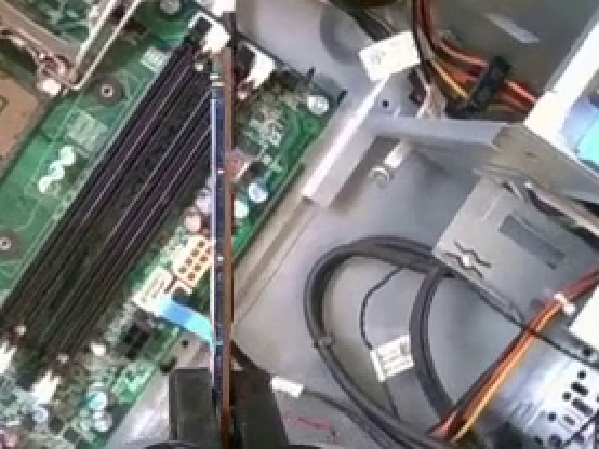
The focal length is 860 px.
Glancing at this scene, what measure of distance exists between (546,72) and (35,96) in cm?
19.3

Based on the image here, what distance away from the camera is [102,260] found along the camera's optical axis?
0.338 meters

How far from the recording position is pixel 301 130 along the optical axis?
351 millimetres

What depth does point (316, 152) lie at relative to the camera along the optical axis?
1.183ft

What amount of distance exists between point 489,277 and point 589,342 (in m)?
0.104

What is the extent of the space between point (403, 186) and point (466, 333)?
6.7cm

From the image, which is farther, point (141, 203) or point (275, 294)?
point (275, 294)

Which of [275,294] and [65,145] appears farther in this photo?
[275,294]

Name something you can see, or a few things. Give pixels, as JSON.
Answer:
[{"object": "ram", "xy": [221, 255]}]

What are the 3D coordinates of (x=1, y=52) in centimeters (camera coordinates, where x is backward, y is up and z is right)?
(-32.4, 6.8, -11.9)

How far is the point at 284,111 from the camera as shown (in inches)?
13.72

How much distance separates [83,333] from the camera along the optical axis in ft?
1.117

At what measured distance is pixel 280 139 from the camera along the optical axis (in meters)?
0.350

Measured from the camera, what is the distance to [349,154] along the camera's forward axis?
0.360 m

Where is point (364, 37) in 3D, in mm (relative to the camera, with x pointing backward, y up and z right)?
(-360, 79, 27)

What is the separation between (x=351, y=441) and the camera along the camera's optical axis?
1.223ft

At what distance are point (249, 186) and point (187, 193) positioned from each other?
0.082ft
